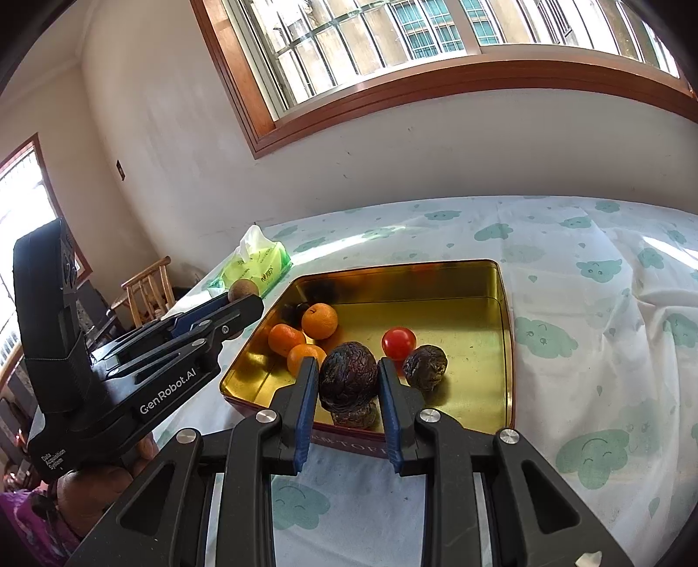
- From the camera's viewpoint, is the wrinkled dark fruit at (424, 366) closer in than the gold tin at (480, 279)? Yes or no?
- Yes.
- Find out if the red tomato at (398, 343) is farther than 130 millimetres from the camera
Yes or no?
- Yes.
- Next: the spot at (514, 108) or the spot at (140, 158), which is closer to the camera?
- The spot at (514, 108) is closer to the camera.
